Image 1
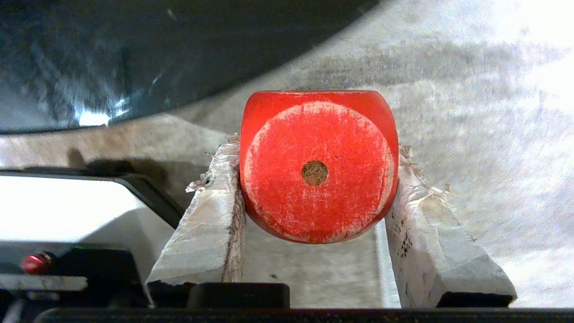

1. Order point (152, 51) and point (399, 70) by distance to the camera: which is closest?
Point (152, 51)
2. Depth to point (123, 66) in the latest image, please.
21.0 inches
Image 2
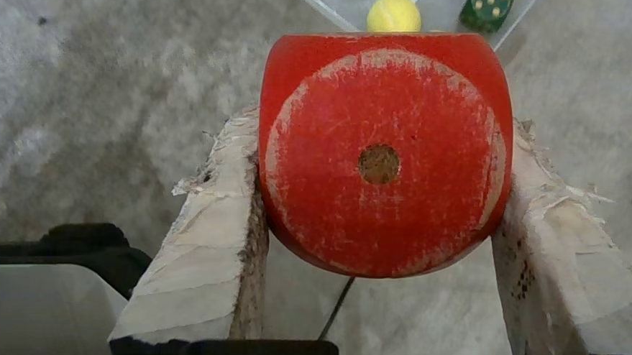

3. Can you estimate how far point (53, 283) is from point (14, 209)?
13.3 inches
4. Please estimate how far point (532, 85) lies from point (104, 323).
20.9 inches
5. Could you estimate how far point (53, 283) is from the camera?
14.5 inches
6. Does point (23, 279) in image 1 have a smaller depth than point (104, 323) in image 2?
Nope
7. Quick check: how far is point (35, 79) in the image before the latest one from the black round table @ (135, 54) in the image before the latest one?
10.5 inches
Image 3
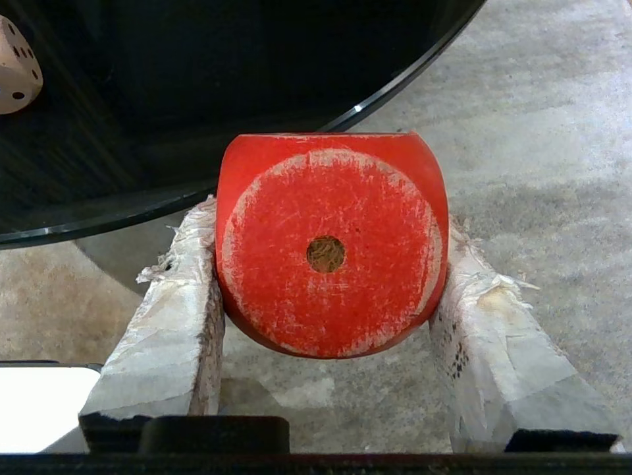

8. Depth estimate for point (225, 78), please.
11.9 inches
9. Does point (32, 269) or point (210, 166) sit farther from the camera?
Point (32, 269)
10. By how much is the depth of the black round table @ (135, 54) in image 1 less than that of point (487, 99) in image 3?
11.4 inches
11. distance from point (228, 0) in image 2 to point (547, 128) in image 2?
17.5 inches
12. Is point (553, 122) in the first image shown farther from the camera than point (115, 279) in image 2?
Yep
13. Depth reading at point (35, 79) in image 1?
23.9 inches
